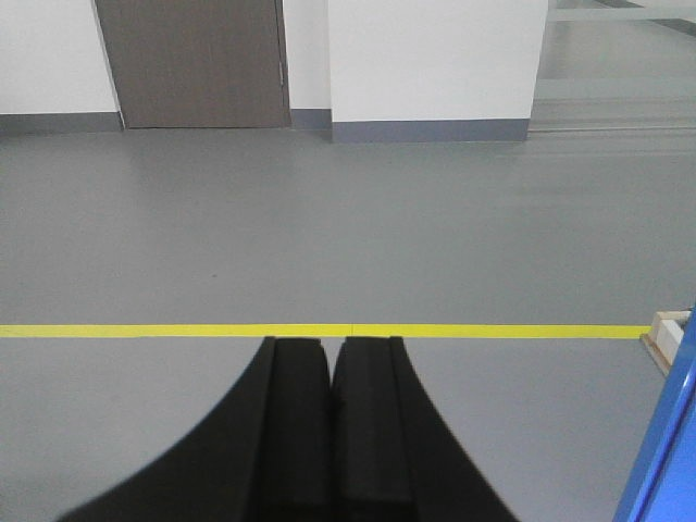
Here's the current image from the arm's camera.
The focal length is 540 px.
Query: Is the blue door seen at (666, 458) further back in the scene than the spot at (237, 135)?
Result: no
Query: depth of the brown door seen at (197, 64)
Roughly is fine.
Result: about 280 centimetres
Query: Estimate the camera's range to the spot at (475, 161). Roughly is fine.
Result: about 244 centimetres
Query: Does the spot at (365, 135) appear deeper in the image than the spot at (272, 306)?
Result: yes
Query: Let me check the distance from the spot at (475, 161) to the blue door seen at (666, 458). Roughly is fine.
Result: about 200 centimetres
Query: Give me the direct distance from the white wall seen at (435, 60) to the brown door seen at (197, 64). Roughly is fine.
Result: about 122 centimetres
